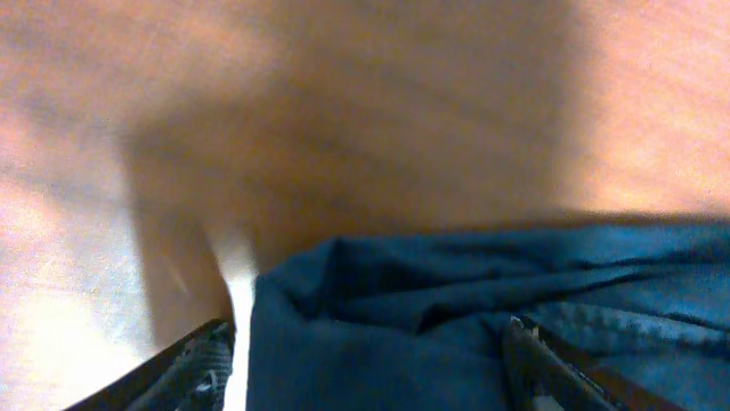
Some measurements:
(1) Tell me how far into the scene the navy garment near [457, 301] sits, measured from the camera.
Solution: 10.4 cm
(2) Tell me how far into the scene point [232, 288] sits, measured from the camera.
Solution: 9.5 cm
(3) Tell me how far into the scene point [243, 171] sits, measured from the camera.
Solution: 8.8 cm
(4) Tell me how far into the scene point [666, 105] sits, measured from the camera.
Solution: 11.0 cm
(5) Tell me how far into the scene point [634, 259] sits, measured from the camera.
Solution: 11.6 cm
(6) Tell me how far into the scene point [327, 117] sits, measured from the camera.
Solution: 9.0 cm
